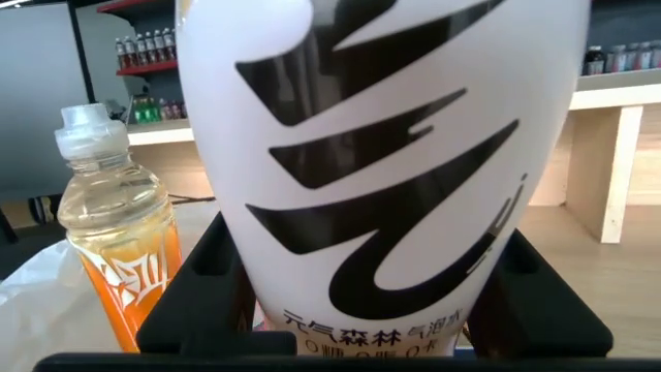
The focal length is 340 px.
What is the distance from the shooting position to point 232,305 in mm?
73

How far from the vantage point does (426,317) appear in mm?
72

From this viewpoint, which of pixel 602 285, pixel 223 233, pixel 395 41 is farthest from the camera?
pixel 602 285

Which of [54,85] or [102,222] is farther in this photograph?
[54,85]

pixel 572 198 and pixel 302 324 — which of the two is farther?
pixel 572 198

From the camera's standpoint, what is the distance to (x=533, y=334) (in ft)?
0.21

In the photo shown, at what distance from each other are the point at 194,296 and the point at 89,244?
194 mm

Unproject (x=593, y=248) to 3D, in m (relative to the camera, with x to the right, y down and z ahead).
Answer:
(0.299, 0.072, 0.380)

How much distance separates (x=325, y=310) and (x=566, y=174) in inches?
19.28

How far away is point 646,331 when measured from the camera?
0.28 metres

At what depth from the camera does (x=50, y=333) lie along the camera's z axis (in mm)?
253

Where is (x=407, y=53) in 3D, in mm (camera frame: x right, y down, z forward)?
(10, -17, 43)

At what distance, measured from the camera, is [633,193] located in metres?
0.43

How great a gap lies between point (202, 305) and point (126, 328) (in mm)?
228

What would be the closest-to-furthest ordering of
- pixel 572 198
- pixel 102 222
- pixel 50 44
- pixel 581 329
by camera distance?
1. pixel 581 329
2. pixel 102 222
3. pixel 572 198
4. pixel 50 44

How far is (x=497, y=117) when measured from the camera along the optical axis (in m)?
0.05

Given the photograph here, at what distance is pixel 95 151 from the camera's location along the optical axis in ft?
0.71

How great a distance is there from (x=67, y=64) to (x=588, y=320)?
0.68 meters

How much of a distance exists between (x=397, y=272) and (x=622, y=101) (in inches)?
15.43

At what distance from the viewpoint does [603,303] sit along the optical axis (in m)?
0.31

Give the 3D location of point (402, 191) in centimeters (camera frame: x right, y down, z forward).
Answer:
(1.1, 0.1, 5.4)

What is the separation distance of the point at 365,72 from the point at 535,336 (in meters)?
0.06

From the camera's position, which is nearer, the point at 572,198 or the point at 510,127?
the point at 510,127
